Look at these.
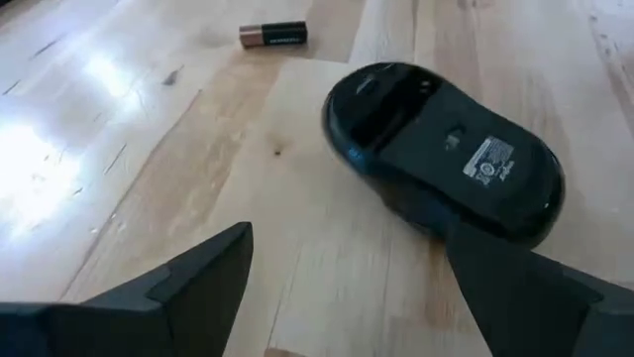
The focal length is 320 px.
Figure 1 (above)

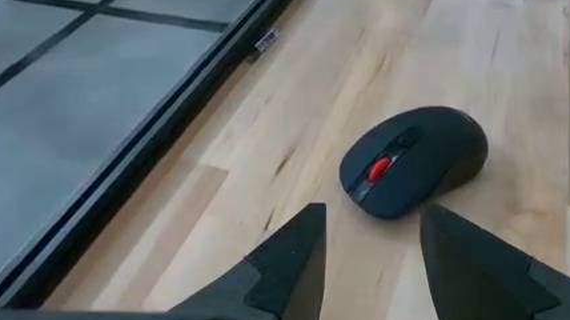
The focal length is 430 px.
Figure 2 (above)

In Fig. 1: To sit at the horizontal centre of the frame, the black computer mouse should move left.
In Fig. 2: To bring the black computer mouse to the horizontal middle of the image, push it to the left.
